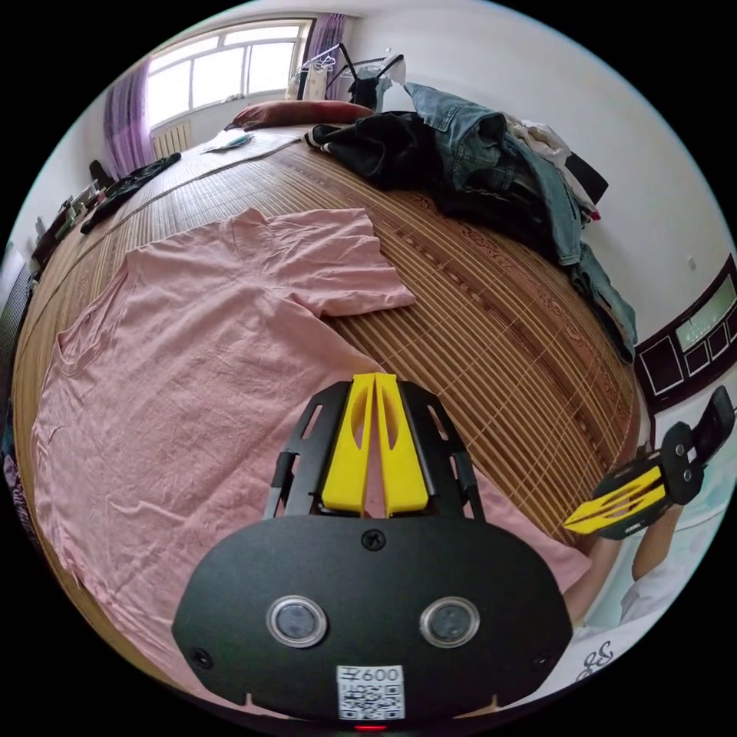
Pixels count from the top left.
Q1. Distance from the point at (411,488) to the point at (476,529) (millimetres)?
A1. 25 mm

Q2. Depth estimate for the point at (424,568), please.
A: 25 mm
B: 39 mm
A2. B

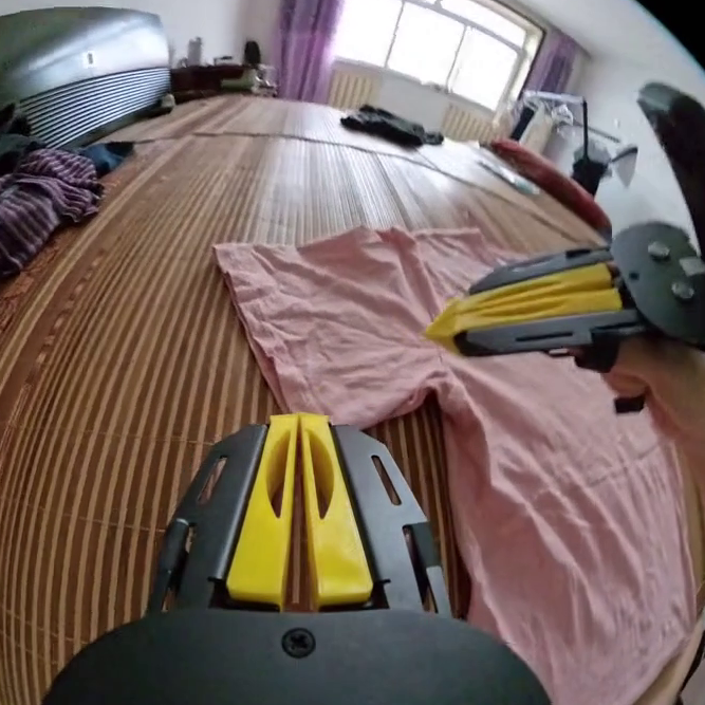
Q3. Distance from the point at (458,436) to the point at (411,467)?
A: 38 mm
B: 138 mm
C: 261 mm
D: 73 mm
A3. D

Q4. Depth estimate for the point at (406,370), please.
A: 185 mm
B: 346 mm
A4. B

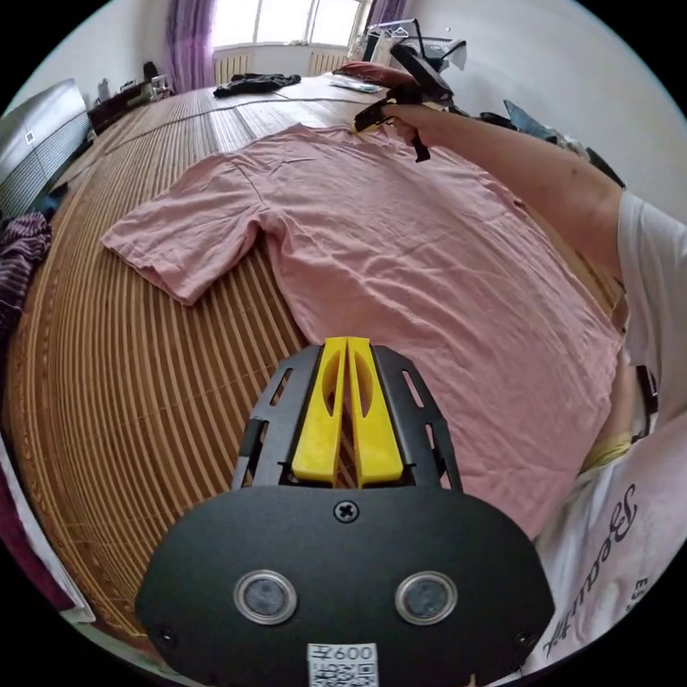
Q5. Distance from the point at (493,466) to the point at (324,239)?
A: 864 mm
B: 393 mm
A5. B

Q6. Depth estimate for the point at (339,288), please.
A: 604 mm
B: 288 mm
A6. B

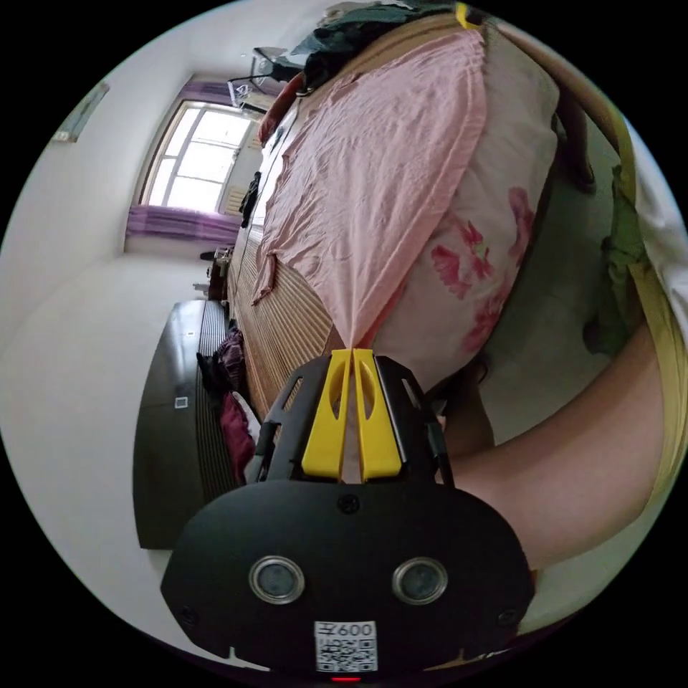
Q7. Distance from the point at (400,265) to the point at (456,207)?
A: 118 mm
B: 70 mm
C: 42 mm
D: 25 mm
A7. A

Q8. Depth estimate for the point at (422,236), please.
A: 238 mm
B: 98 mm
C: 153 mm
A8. A

